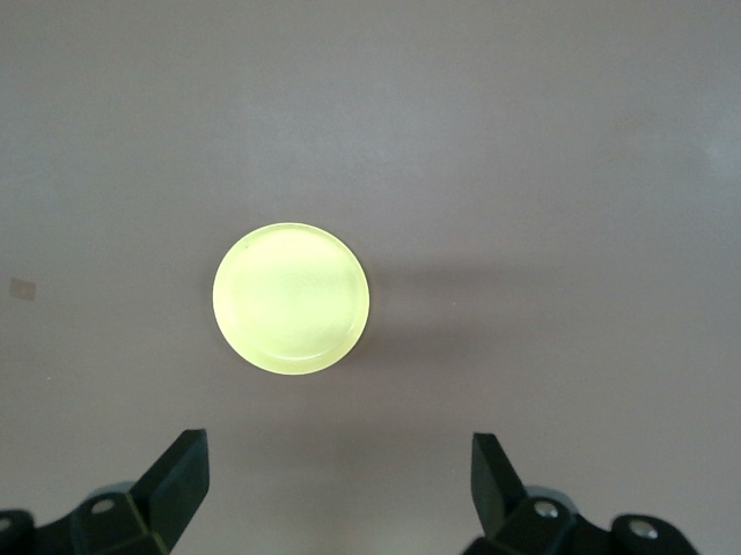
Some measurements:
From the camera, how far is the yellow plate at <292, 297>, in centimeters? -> Approximately 54.7 cm.
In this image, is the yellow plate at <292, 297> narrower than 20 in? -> yes
